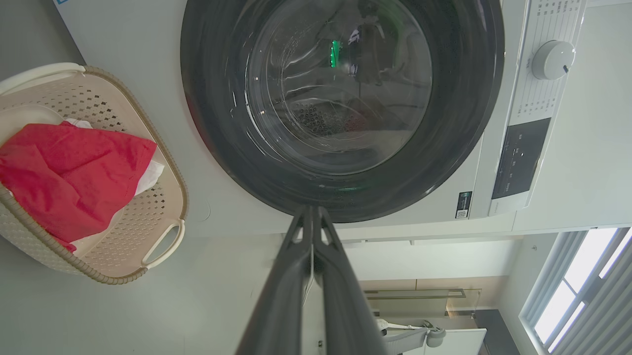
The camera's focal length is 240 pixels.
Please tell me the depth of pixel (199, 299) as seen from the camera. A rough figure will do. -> 67 centimetres
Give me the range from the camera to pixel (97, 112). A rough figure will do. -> 35 centimetres
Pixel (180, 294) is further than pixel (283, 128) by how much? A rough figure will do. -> 16 centimetres
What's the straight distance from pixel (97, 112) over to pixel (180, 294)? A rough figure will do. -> 47 centimetres
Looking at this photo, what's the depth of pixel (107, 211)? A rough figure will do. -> 34 centimetres
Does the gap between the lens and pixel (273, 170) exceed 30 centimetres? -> yep
